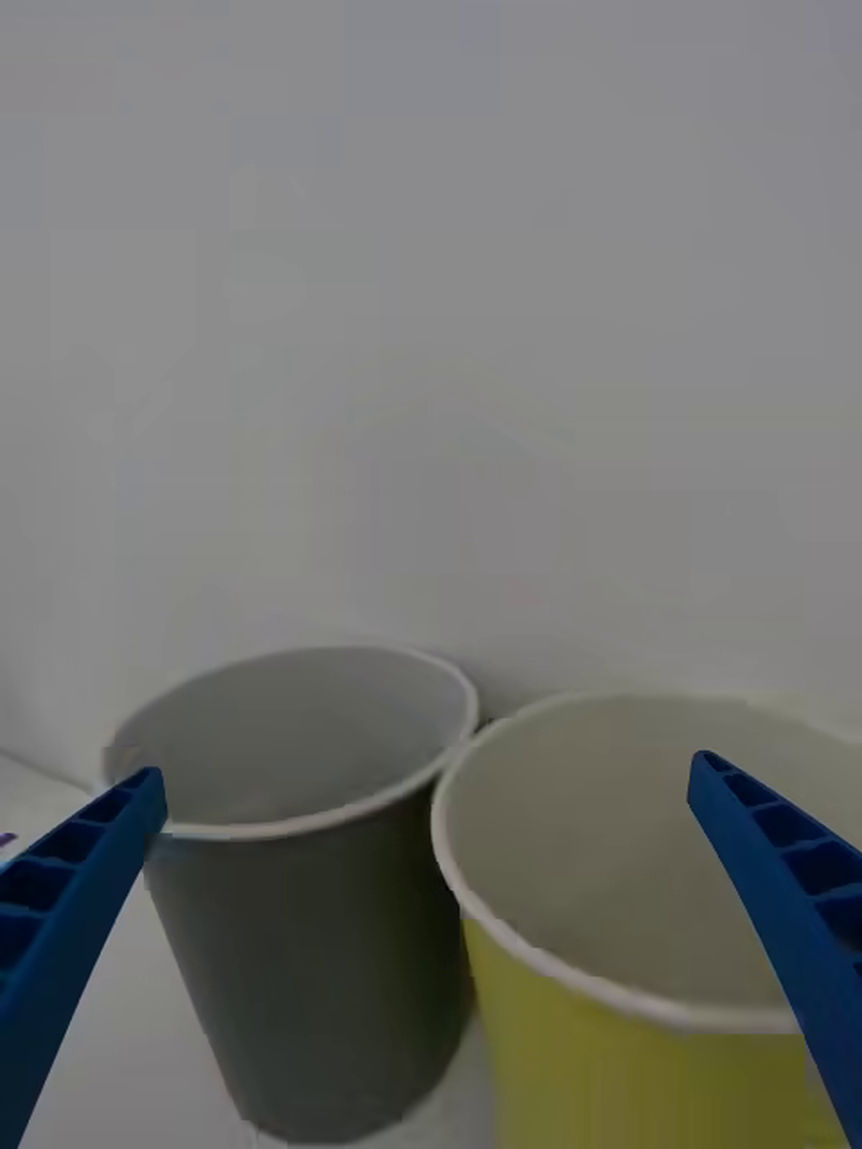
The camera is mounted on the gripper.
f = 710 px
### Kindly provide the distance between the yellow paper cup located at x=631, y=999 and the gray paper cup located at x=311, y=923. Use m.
~0.169 m

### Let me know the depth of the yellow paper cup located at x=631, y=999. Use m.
~0.208 m

